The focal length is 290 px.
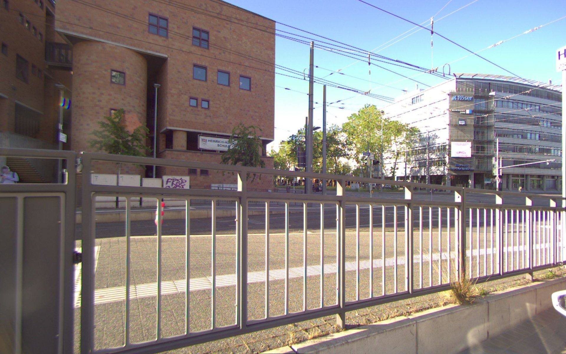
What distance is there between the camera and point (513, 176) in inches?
2724

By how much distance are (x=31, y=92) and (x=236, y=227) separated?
33489 mm

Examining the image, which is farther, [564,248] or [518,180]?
[518,180]

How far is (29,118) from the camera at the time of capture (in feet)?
104

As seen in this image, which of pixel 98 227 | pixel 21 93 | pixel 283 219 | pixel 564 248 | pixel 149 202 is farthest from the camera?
pixel 21 93

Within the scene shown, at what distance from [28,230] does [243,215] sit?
6.53m

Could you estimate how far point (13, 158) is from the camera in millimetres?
25321

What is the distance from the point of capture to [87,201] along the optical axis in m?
11.6

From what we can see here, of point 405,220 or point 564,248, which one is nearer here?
point 564,248

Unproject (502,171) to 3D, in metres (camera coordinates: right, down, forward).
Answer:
(51.19, -1.77, 68.29)

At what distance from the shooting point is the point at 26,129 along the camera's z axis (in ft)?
102

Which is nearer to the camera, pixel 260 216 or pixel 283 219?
pixel 283 219

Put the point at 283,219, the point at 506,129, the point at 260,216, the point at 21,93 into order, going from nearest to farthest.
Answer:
the point at 283,219
the point at 260,216
the point at 21,93
the point at 506,129

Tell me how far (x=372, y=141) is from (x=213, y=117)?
141 feet

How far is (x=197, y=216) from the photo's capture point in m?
11.0

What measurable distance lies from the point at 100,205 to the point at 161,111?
19.4 metres

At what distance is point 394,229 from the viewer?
7.15 metres

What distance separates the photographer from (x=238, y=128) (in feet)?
85.6

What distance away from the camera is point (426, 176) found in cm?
6654

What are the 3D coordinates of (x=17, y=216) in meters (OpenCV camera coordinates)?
(-7.84, 1.04, 8.50)

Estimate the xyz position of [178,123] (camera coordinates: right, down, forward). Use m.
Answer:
(-10.47, -5.24, 28.50)

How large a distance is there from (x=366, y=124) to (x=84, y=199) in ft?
202

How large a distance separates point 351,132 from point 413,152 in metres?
24.2
